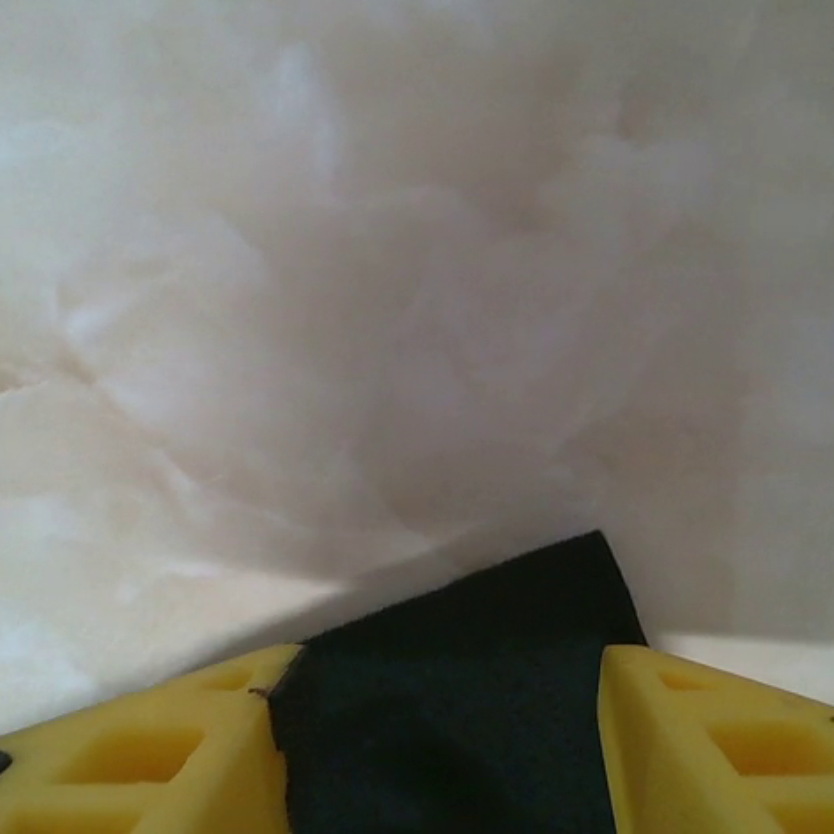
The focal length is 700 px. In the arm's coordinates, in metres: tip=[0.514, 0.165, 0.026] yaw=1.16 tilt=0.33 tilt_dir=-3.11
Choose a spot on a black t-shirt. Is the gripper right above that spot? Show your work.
Black t-shirt: pixel (470, 693)
Going straight down, the gripper lands at: (465, 645)
Error right in the image ≈ 0.000 m
Error up in the image ≈ -0.008 m
Image right, in the arm's axes = (cos(yaw), sin(yaw)) = (cos(1.16), sin(1.16)) = (0.399, 0.917)
Image up, in the arm's axes = (-sin(yaw), cos(yaw)) = (-0.917, 0.399)
Move = error right · image right + error up · image up = 0.000 · (0.399, 0.917) + (-0.008) · (-0.917, 0.399) = (0.007, -0.003) m
New position = tip + move = (0.514, 0.165) + (0.007, -0.003) = (0.521, 0.162) m
Distance to move = √(0.007² + (-0.003)²) = 0.008 m
Lined up (within 0.02 m)? 0.008 < 0.02, so yes
